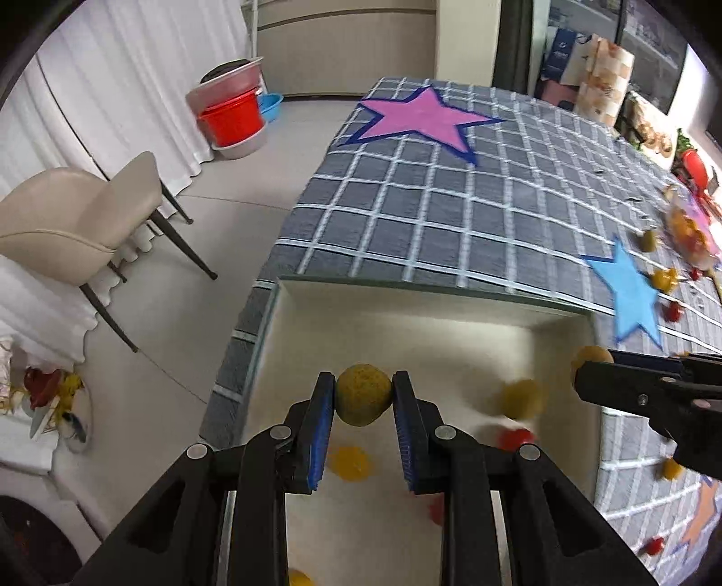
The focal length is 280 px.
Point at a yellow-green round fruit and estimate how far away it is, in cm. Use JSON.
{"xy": [362, 397], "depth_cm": 10.8}
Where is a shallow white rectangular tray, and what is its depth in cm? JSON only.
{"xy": [460, 345], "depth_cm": 17.1}
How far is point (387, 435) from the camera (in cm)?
15.0
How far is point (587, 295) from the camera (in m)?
0.18
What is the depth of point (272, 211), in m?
1.01
